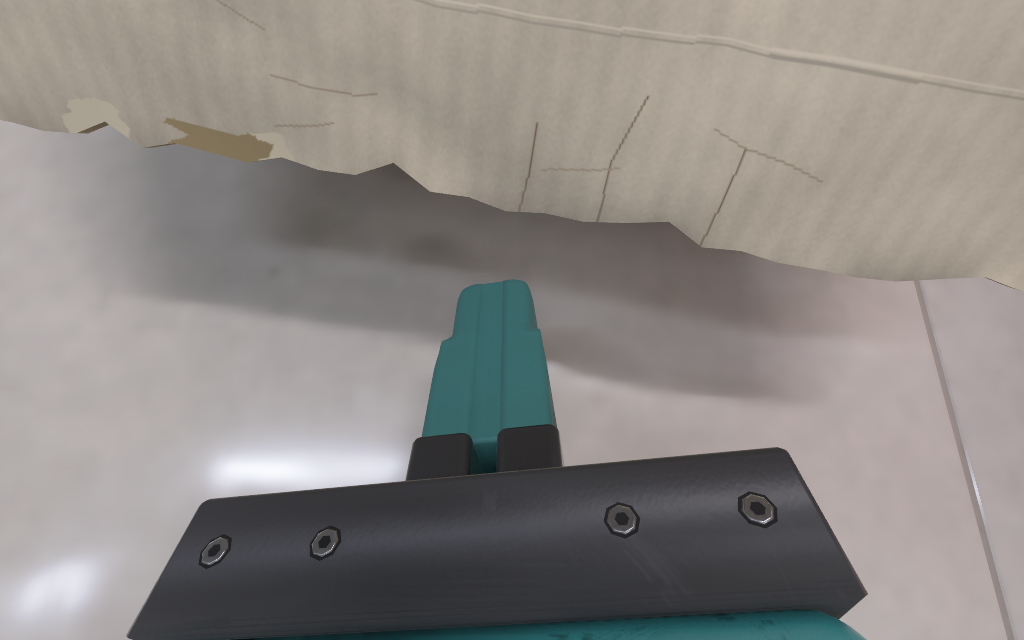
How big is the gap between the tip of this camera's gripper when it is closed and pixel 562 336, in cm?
6.2

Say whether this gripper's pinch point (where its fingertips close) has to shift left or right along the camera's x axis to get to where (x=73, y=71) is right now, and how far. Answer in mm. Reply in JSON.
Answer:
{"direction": "left", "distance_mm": 104}

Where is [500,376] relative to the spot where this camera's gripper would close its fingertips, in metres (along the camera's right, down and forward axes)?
(0.000, 0.009, -0.040)

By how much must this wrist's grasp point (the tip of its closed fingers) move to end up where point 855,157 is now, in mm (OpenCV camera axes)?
(79, -40, -36)

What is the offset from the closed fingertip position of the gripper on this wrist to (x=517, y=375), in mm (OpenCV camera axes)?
(3, 9, -42)

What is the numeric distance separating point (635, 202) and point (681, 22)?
0.04 m

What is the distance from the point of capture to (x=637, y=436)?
0.18m

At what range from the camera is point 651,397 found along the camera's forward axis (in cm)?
18.2

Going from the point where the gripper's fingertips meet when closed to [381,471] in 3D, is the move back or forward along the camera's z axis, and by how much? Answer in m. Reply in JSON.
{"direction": "forward", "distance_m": 0.038}

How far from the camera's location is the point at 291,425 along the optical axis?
0.17m

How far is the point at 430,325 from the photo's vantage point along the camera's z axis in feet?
0.61

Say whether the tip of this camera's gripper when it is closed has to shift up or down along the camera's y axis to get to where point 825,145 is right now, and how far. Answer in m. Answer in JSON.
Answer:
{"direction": "up", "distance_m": 0.042}

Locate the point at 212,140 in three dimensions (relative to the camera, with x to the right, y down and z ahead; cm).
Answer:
(-7.5, -4.5, 10.6)

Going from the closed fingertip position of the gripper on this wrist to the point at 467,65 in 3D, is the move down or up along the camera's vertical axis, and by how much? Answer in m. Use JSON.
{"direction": "up", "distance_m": 0.060}

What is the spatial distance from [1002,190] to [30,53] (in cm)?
22.9

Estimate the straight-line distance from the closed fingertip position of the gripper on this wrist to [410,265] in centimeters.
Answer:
8.2

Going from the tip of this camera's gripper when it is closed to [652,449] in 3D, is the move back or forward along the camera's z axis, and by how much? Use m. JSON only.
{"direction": "forward", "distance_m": 0.045}

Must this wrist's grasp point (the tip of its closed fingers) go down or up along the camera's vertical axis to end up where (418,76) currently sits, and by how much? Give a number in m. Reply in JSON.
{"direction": "up", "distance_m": 0.059}

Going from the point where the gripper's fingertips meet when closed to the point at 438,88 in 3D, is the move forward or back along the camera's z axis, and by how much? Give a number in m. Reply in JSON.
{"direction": "back", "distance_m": 0.034}
